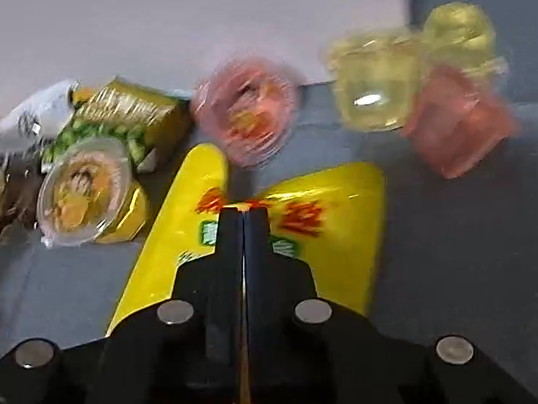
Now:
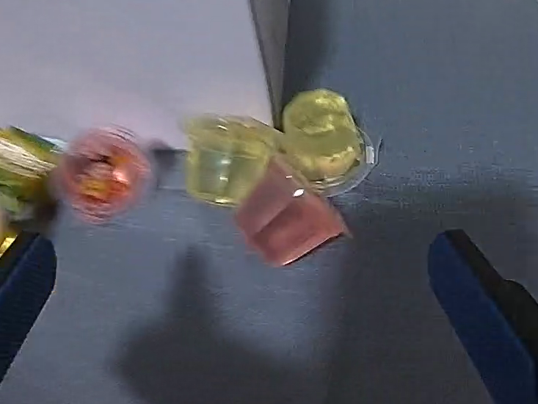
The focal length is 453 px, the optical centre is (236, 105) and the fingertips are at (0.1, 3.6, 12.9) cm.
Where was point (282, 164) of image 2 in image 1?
[452, 69]
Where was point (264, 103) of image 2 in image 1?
[401, 22]
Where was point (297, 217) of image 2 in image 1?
[475, 119]
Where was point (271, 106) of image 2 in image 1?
[406, 25]
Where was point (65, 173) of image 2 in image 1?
[210, 108]
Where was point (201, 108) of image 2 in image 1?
[340, 31]
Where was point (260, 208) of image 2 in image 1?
[433, 118]
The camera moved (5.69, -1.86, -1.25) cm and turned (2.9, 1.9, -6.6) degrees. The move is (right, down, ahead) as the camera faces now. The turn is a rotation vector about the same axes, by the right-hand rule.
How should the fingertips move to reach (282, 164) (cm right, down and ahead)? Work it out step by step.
Same point in image 1: (452, 69)
Lens distortion: too large to triangulate
Depth ≈ 17.9 cm
Right of the camera = (x - centre x) * depth / focal length = (282 - 236) * 17.9 / 453 = 1.8 cm
Down from the camera = (y - centre y) * depth / focal length = (164 - 105) * 17.9 / 453 = 2.3 cm
From the fingertips = (right, down, depth) - fingertips = (1.8, 2.3, 17.9) - (0.1, 3.6, 12.9) = (1.7, -1.3, 5.0) cm
If I closed now, would that point be between the fingertips? no
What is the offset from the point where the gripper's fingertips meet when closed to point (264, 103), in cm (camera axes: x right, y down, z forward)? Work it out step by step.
Same point in image 1: (401, 22)
Lens distortion: too large to triangulate
Depth ≈ 19.7 cm
Right of the camera = (x - centre x) * depth / focal length = (264 - 236) * 19.7 / 453 = 1.2 cm
Down from the camera = (y - centre y) * depth / focal length = (103 - 105) * 19.7 / 453 = -0.1 cm
From the fingertips = (right, down, depth) - fingertips = (1.2, -0.1, 19.7) - (0.1, 3.6, 12.9) = (1.1, -3.7, 6.8) cm
If I closed now, would that point be between the fingertips? no
